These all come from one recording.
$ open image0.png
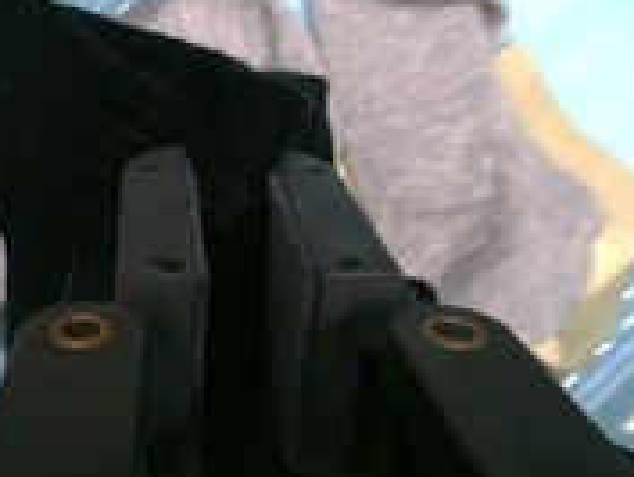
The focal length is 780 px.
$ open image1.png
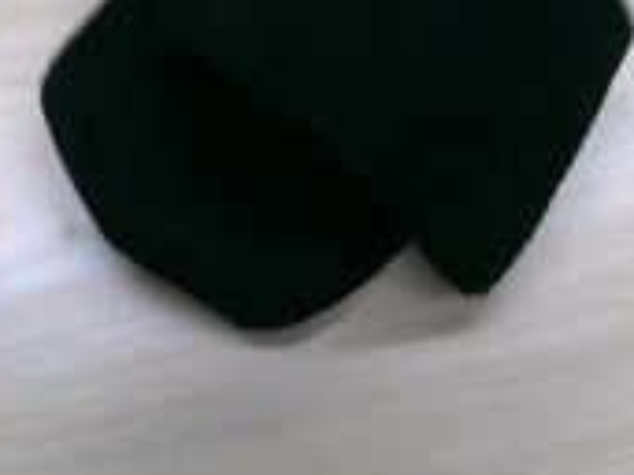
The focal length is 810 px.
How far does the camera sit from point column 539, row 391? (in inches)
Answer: 6.6 inches
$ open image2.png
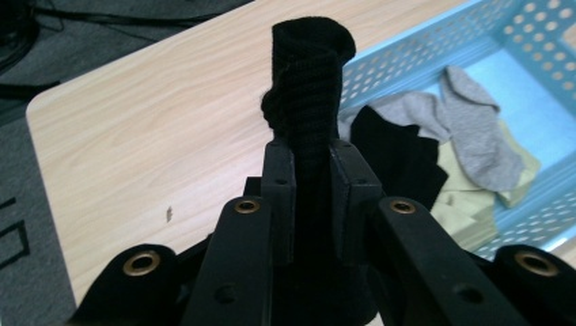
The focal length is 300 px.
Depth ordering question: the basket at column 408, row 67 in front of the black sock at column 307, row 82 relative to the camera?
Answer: Nope
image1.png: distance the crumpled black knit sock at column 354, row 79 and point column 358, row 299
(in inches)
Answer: 2.0 inches
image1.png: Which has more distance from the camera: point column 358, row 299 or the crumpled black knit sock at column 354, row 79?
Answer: Point column 358, row 299
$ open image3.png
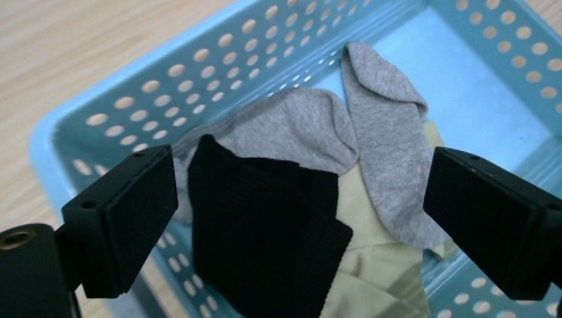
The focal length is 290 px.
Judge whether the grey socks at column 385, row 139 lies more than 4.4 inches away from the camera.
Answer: Yep
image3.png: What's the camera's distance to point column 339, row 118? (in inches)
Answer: 8.1 inches
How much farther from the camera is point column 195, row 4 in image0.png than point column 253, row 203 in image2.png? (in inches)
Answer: 5.9 inches
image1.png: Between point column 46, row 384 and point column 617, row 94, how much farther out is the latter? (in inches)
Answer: 1.1 inches
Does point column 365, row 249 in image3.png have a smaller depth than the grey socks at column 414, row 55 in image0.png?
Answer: Yep
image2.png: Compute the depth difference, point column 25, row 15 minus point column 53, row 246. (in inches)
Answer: 8.9 inches
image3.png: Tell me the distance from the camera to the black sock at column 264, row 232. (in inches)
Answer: 6.3 inches
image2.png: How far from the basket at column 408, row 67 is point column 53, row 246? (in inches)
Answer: 44.5 inches
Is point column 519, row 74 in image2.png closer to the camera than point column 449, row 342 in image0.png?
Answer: Nope
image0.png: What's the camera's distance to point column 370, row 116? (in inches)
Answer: 9.0 inches
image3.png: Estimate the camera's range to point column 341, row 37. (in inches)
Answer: 8.9 inches
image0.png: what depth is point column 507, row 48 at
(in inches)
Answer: 9.6 inches
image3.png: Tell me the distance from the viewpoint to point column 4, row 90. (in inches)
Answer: 8.4 inches
